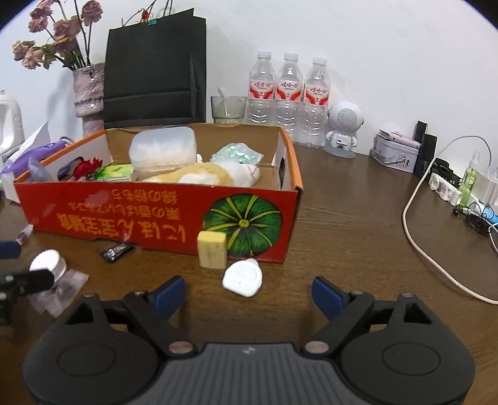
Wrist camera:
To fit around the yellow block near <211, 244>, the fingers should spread 0.023 m.
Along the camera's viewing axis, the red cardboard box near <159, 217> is 0.174 m out.
